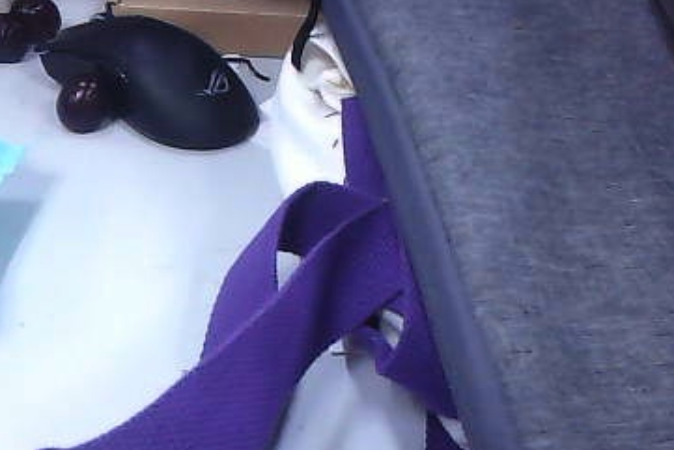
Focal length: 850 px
Determine the physical width of the mouse.
=> 5.6 centimetres
